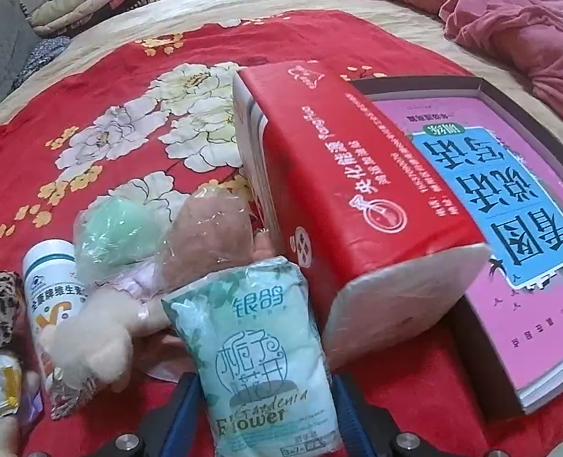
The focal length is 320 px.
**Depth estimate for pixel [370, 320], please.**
I'd estimate 0.119 m.

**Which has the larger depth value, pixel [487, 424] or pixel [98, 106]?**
Pixel [98, 106] is further away.

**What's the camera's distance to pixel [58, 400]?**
I'd estimate 0.101 m.

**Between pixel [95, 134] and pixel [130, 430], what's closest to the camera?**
Pixel [130, 430] is closest.

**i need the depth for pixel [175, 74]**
Approximately 0.425 m.

